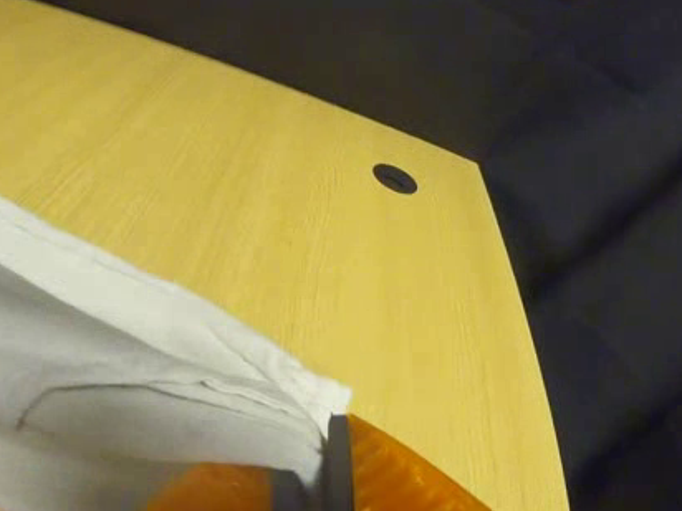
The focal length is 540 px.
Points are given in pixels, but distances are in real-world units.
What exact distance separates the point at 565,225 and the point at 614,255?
9.8cm

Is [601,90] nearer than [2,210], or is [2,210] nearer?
[2,210]

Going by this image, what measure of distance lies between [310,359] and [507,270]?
0.920 ft

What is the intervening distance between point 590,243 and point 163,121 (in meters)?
0.613

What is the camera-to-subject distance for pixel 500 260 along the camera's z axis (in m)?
0.551

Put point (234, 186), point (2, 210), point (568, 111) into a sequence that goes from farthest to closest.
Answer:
point (568, 111), point (234, 186), point (2, 210)

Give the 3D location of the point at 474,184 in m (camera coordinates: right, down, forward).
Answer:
(0.178, -0.104, 0.683)

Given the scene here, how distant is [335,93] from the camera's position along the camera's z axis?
2.228 ft

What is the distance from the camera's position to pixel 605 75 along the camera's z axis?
1.957ft

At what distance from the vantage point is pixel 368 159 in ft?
2.008

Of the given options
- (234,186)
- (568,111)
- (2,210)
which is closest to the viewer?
(2,210)

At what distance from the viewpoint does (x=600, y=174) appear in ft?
2.299

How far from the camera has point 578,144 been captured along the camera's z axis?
0.695 meters

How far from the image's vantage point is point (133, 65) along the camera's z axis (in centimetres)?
56.5

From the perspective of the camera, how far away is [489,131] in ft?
2.315

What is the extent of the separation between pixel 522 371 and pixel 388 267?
0.156m

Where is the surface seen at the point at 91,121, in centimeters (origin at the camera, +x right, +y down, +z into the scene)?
(-23.7, -14.0, 44.7)

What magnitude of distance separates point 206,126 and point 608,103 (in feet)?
1.727

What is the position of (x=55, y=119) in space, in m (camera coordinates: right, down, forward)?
(-0.267, -0.138, 0.427)

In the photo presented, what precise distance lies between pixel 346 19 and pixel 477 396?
49.7 centimetres

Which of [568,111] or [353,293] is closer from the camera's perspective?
[353,293]

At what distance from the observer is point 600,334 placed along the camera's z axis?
67.9cm

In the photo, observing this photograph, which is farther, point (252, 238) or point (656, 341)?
point (656, 341)
